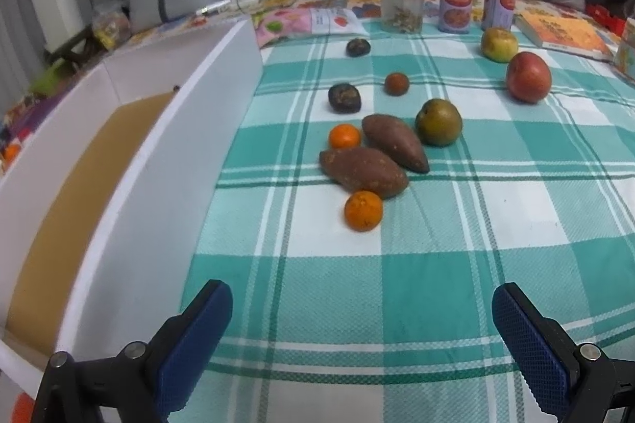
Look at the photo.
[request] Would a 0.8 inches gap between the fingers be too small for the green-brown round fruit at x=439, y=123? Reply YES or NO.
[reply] YES.
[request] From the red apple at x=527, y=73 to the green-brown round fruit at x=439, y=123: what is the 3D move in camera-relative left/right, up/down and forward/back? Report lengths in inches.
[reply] Left: 5.3 inches; down: 3.3 inches; back: 1.6 inches.
